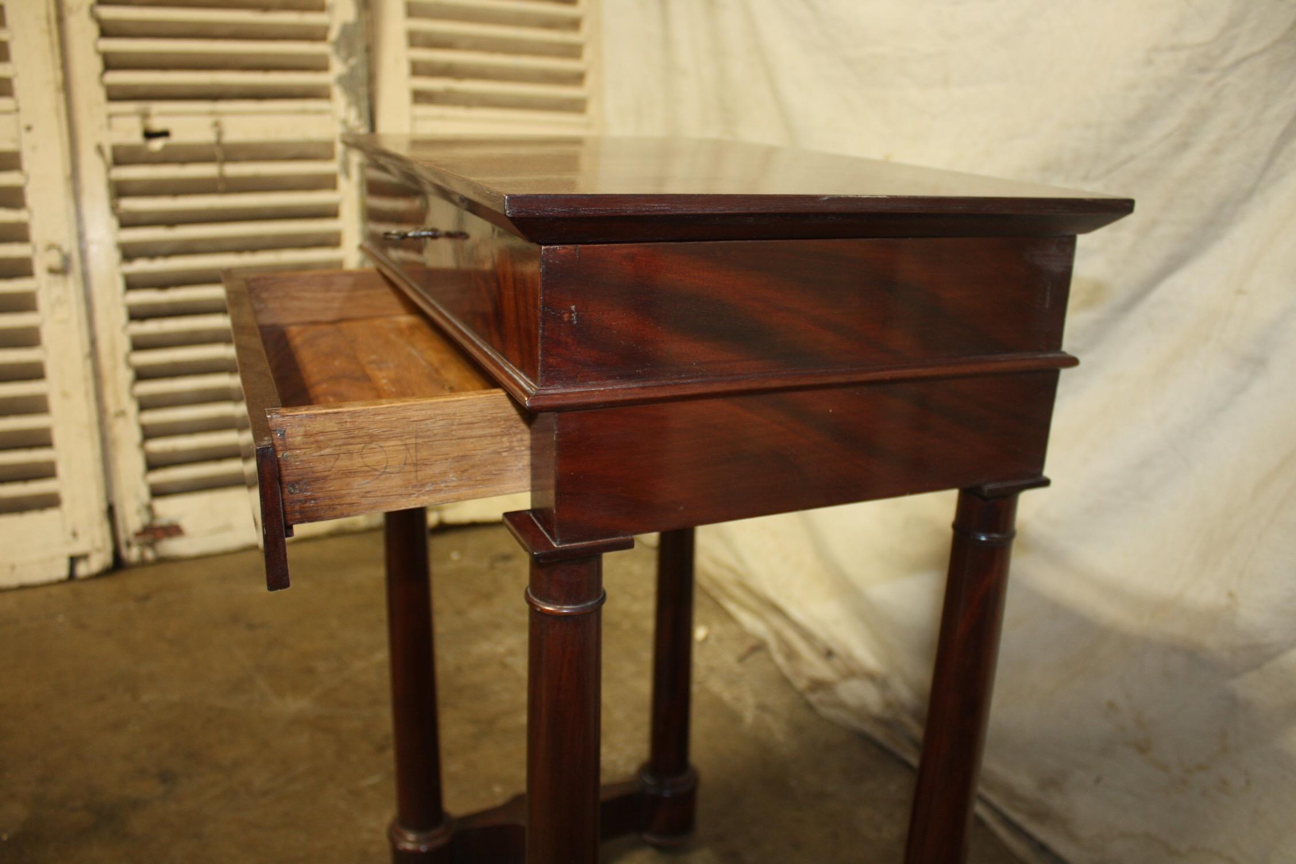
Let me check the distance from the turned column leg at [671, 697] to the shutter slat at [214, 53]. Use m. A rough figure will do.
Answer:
The direct distance between the turned column leg at [671, 697] and the shutter slat at [214, 53] works out to 1.1 metres.
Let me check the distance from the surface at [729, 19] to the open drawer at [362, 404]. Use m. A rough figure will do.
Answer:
The distance from the surface at [729, 19] to the open drawer at [362, 404] is 1.2 metres.
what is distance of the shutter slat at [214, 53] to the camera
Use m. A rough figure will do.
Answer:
Measured from the camera, the shutter slat at [214, 53] is 2.1 metres away.
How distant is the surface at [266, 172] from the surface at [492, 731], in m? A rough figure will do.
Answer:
The distance from the surface at [492, 731] to the surface at [266, 172] is 0.9 metres.
